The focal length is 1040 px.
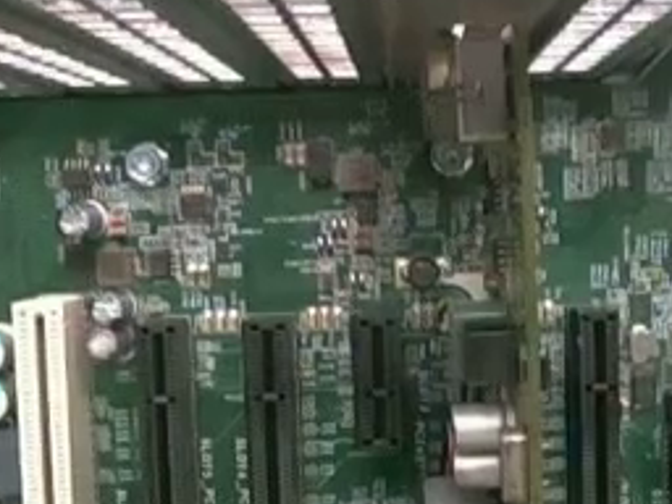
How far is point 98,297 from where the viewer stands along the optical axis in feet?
0.643

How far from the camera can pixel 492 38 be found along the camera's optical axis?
135mm

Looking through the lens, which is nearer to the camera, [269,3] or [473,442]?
[269,3]

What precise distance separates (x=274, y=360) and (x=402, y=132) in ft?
0.163

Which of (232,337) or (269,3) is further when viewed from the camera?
(232,337)

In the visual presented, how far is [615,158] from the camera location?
0.194m

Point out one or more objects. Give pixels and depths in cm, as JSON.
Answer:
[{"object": "green motherboard", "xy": [263, 227], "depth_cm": 20.0}, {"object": "gpu", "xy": [481, 439], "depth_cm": 14.5}]

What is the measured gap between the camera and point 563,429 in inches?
7.69

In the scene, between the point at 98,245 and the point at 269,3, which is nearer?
the point at 269,3

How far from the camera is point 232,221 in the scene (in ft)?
0.657

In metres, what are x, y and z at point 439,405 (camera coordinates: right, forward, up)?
(0.020, 0.198, -0.030)

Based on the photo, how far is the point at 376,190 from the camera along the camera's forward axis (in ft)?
0.649

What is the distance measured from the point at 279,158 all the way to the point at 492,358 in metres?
0.071

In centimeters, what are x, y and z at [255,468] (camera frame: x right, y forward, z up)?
(-1.5, 20.1, -4.2)

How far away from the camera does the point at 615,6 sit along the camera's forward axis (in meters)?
0.121

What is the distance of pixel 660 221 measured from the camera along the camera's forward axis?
0.194m

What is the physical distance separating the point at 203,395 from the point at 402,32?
96mm

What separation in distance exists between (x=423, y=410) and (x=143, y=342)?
5.5cm
